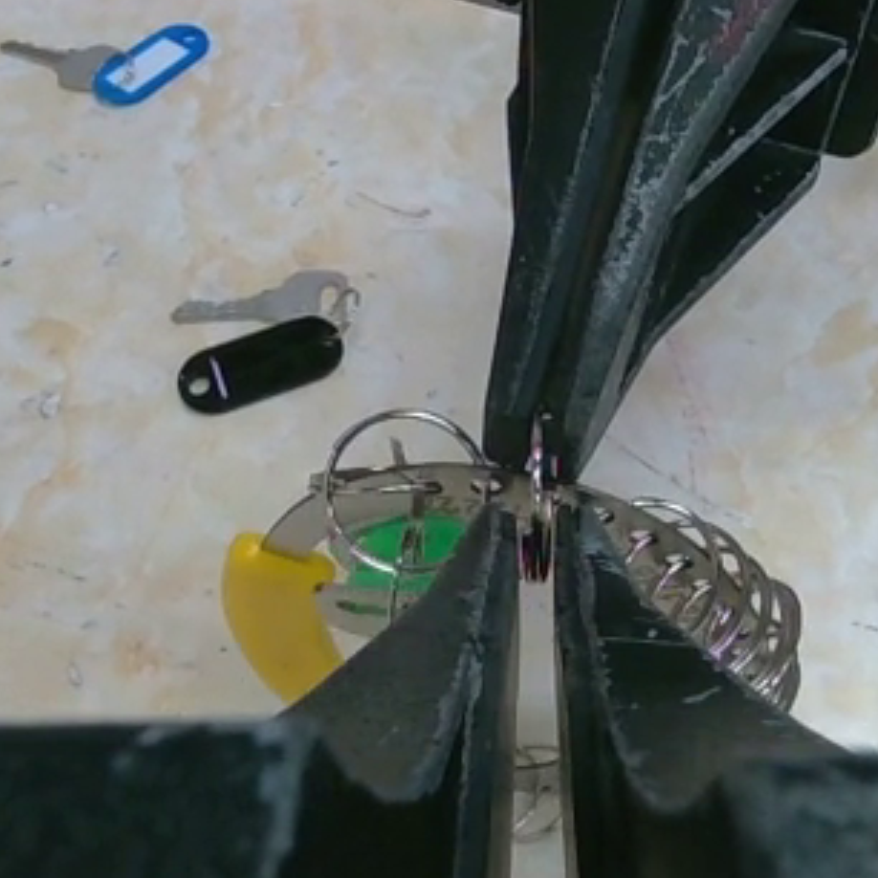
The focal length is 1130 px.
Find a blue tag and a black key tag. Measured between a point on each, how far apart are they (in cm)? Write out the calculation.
Blue tag: pixel (176, 47), depth ≈ 41.6 cm
Black key tag: pixel (239, 374), depth ≈ 32.2 cm
Offset in the image plane ≈ 13.2 cm
Depth offset = 41.6 − 32.2 = 9.4 cm
Distance = √(offset in the image plane² + depth offset²) = √(13.2² + 9.4²) = 16.2 cm
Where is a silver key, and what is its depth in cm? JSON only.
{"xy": [73, 67], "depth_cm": 41.4}
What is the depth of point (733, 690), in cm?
8.8
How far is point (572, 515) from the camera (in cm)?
14.2
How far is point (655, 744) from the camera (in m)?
0.075
